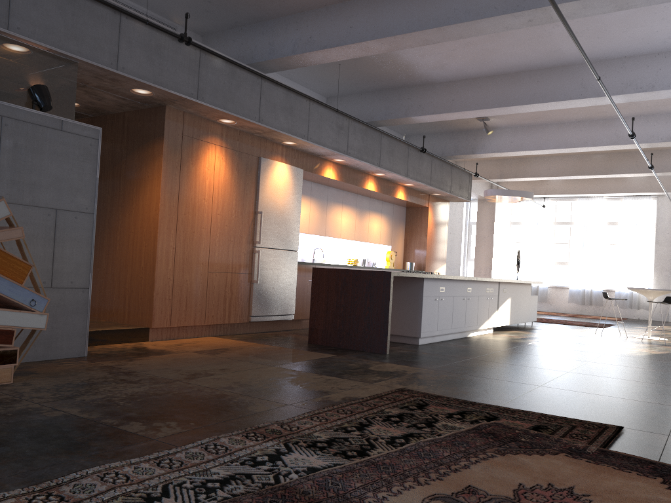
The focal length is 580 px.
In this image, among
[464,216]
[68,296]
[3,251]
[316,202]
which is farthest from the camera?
[464,216]

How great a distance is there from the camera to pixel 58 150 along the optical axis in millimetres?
5109

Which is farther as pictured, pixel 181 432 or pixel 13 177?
pixel 13 177

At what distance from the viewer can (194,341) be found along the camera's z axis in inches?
271

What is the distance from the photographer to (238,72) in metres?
6.92

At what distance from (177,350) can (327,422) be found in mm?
3124

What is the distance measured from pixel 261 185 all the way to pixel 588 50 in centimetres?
466

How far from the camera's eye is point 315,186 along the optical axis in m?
10.0

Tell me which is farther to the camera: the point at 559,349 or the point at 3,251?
the point at 559,349

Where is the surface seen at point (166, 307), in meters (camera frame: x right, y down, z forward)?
(-2.26, 0.51, 6.77)

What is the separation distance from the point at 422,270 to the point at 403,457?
986 centimetres

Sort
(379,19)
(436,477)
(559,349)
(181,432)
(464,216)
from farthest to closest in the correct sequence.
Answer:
(464,216) > (559,349) > (379,19) > (181,432) > (436,477)

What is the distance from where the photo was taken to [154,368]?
16.4 feet

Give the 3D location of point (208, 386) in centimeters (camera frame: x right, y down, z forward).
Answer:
(-114, 92, 437)

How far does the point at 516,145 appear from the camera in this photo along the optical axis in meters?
11.3

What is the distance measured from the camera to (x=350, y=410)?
379 centimetres

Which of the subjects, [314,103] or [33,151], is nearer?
[33,151]

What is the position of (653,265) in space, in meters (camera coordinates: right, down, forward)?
(8.94, 0.04, 17.68)

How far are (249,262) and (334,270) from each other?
143 centimetres

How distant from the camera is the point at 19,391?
12.7 ft

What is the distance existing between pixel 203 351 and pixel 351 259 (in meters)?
5.23

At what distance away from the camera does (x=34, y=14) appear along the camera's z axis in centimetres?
489

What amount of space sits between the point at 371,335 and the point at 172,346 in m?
2.25
